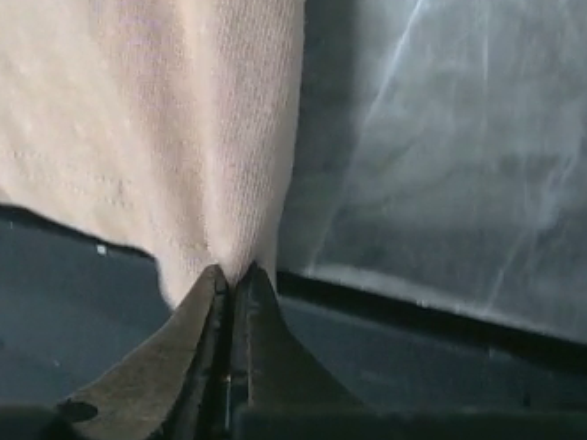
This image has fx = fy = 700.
Report the depth value at the surface at (431, 48). -> Roughly 11.8 centimetres.
What is the distance between the surface at (405, 102) and the surface at (302, 11), measured point to point? -> Roughly 2.5 centimetres.
distance from camera to the surface at (463, 139)? -> Roughly 12.6 centimetres.
Work out how far the surface at (270, 84) is from the camera's viewpoint. -> Roughly 12.6 centimetres.
I want to know how far the surface at (447, 279) is from the camera. -> Roughly 14.7 centimetres.
What distance separates the surface at (236, 50) from the surface at (270, 84)? -> Roughly 0.9 centimetres.
Quick one: depth of the surface at (236, 50)? -> Roughly 12.3 centimetres.
Please report the distance between the lens and the surface at (405, 102). -> Roughly 12.6 centimetres.
